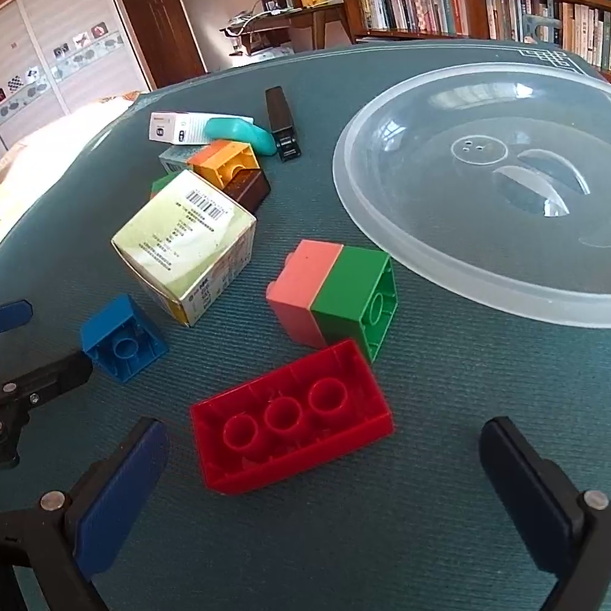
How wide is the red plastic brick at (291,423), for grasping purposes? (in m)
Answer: 0.035 meters
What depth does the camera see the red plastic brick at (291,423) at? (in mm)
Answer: Approximately 118 millimeters.
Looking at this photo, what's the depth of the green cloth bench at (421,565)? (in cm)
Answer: About 9.3 centimeters from the camera.
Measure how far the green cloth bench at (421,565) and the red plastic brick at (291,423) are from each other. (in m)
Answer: Roughly 0.064 meters.
